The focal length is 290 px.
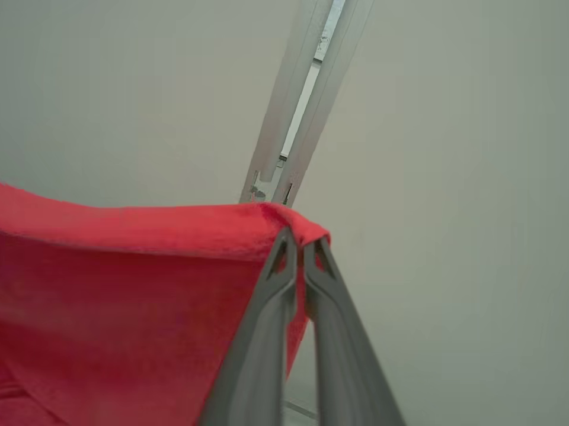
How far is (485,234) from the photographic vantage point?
0.435 metres

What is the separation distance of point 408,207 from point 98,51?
0.498 meters

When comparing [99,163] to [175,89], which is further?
[99,163]

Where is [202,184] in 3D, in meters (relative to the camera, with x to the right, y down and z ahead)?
(-0.127, -0.044, 0.459)

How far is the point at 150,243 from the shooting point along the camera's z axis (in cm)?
12.8

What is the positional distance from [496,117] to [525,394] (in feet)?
1.725

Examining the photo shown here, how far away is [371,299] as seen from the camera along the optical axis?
496 mm

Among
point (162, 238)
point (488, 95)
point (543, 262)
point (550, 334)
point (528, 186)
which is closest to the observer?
point (162, 238)

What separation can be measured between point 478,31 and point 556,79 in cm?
11.9

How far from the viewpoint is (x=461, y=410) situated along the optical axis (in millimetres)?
558

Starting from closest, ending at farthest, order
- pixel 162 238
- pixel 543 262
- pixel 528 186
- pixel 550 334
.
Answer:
1. pixel 162 238
2. pixel 528 186
3. pixel 543 262
4. pixel 550 334

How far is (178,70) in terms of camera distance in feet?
1.323

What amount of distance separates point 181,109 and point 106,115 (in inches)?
4.64

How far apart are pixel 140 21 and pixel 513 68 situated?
0.487 m

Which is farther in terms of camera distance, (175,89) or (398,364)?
(398,364)

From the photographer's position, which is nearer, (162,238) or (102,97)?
(162,238)

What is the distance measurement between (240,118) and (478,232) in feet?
1.290

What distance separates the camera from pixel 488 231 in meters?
0.432

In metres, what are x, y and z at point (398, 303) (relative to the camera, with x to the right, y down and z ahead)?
(0.193, 0.154, 0.493)

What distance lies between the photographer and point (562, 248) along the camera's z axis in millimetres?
426

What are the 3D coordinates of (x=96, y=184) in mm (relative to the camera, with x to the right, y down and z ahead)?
(-304, -46, 474)

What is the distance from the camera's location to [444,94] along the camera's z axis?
0.375 m

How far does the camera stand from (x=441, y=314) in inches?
19.30
